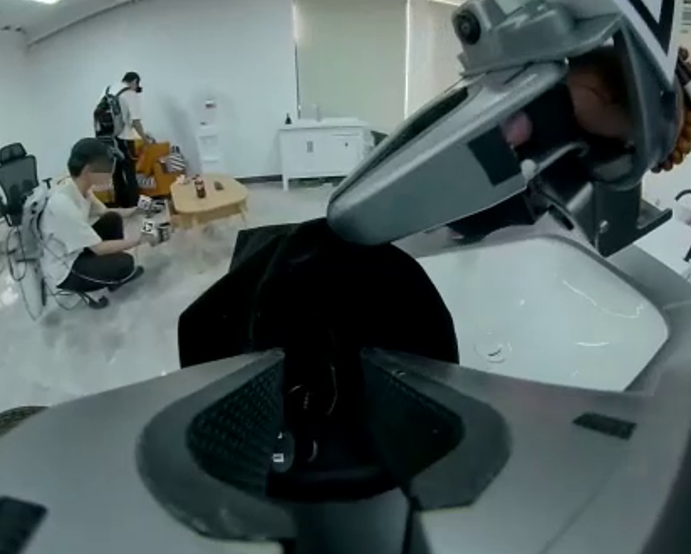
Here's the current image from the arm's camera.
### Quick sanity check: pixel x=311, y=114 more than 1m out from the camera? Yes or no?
Yes.

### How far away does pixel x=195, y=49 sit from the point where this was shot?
Roughly 2.01m.

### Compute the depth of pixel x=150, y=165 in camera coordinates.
Roughly 2.31m.

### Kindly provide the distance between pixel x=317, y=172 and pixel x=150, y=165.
Roughly 2.10m.

